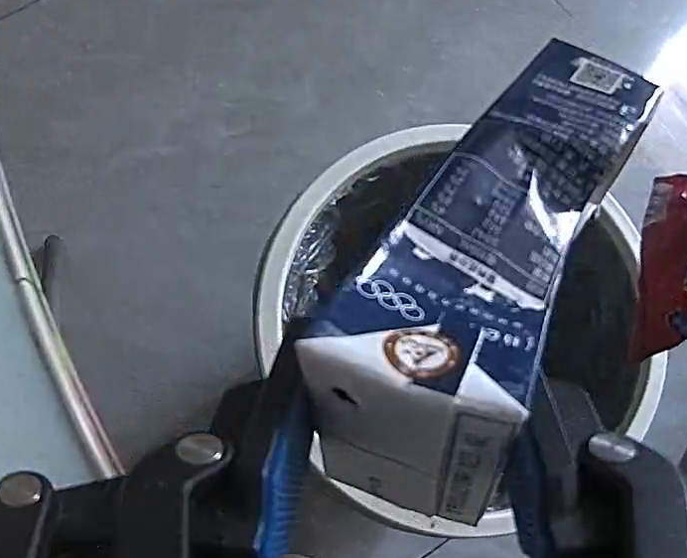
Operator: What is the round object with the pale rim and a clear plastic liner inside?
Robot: It is a trash bin.
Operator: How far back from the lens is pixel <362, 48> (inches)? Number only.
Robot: 27.3
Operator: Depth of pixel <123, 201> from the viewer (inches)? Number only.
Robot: 24.0
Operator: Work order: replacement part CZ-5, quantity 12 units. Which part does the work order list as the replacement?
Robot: The work order lists part CZ-5.
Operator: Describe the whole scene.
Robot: A black gripper with blue pads on its jaws holds a blue and white carton printed with small text and a set of rings. Below it is a round bin with a pale rim and a plastic liner, standing on a grey tiled floor. Part of a shiny red item shows at the right edge, and a pale surface with a curved edge is at the left.
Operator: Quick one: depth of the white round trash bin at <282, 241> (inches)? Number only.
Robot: 13.2
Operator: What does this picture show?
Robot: A gripper is holding a dark blue and white carton over a round, light-colored bin on a grey floor.
